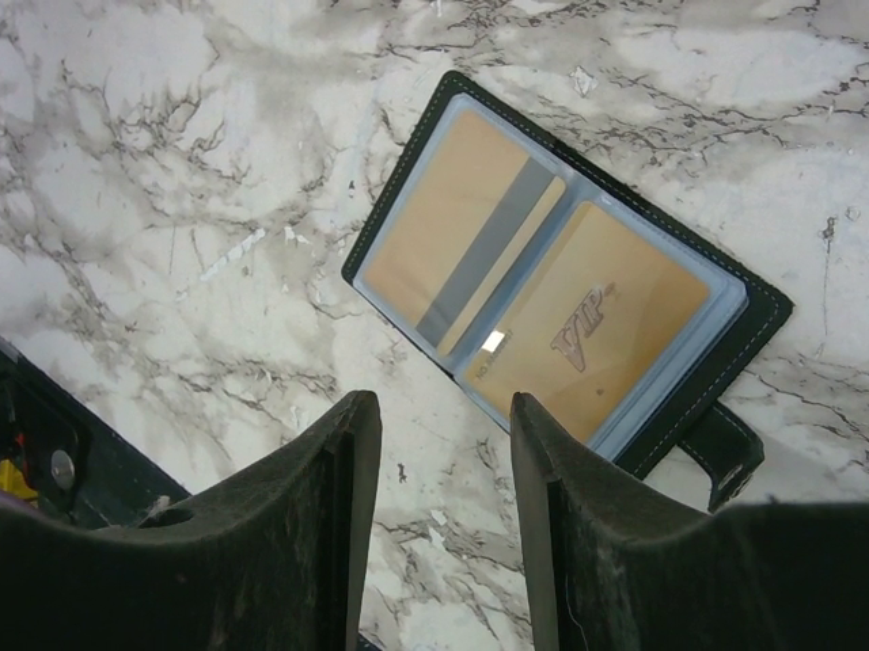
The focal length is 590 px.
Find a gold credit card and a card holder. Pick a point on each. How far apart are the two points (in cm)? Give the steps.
Gold credit card: pixel (610, 299), depth ≈ 20.7 cm
Card holder: pixel (490, 189), depth ≈ 22.7 cm
Difference across the image ≈ 6.0 cm
Depth difference = 22.7 − 20.7 = 2.0 cm
Distance = √(difference across the image² + depth difference²) = √(6.0² + 2.0²) = 6.3 cm
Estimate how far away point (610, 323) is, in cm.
20.8
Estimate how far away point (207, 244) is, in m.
0.329
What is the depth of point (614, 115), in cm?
21.1
